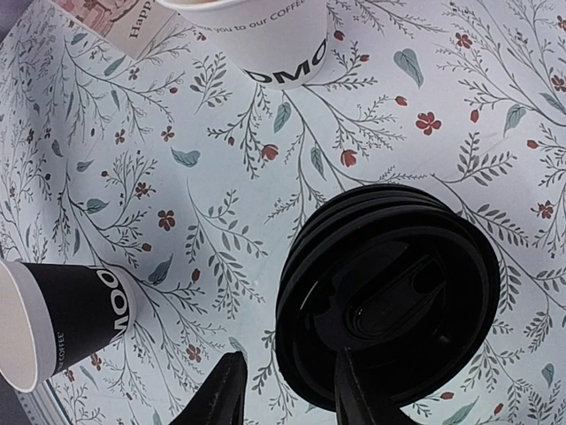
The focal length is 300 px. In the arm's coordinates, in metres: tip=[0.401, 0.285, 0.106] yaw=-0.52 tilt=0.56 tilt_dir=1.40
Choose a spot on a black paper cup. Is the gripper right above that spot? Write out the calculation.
Black paper cup: at (62, 312)
Spot straight below the gripper: (297, 347)
Gap right in the picture ≈ -0.142 m
Gap up in the picture ≈ -0.002 m
Picture right, in the arm's axes = (cos(yaw), sin(yaw)) = (cos(-0.52), sin(-0.52)) = (0.868, -0.497)
Picture up, in the arm's axes = (-sin(yaw), cos(yaw)) = (0.497, 0.868)
Move = gap right × picture right + gap up × picture up = -0.142 × (0.868, -0.497) + (-0.002) × (0.497, 0.868) = (-0.124, 0.069) m
Target = tip + move = (0.401, 0.285) + (-0.124, 0.069) = (0.277, 0.354) m
Distance to move = √((-0.124)² + 0.069²) = 0.142 m
Lined up (within 0.02 m)? 0.142 ≥ 0.02, so no
